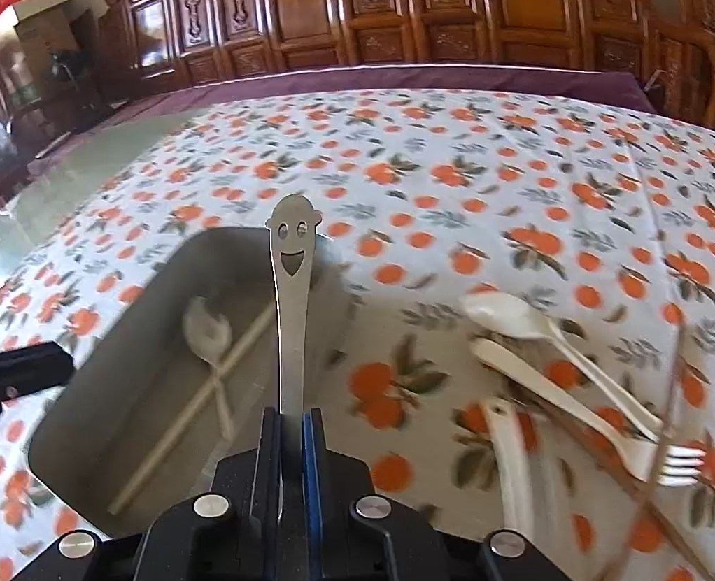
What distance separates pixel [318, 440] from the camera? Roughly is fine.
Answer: ~0.10 metres.
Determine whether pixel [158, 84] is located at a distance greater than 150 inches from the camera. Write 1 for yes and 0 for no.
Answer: 0
